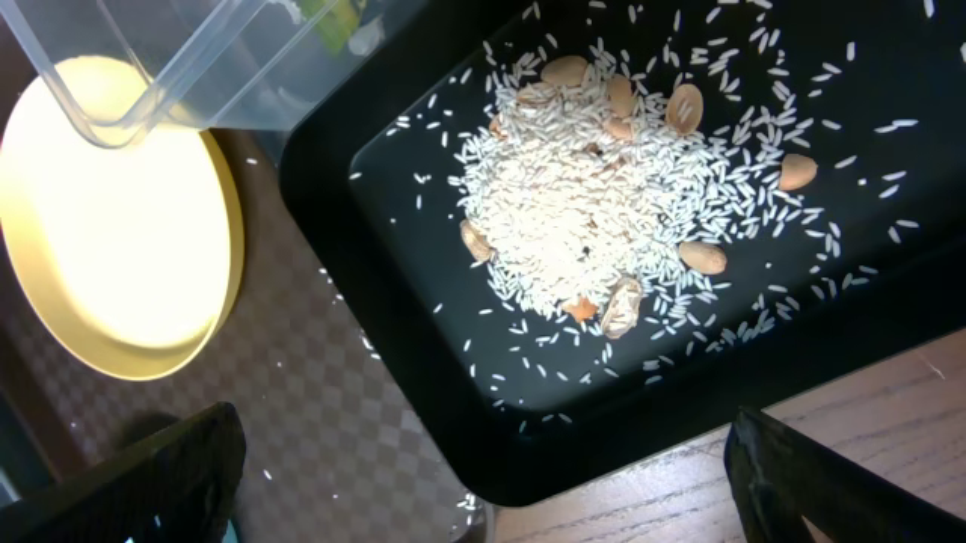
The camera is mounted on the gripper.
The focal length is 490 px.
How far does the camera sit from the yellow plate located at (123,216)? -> 29.9 cm.
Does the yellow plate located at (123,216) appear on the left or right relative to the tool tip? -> Left.
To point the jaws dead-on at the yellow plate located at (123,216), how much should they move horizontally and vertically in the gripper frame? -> Left: 22.1 cm, down: 2.3 cm.
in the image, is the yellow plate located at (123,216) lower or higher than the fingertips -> Higher.
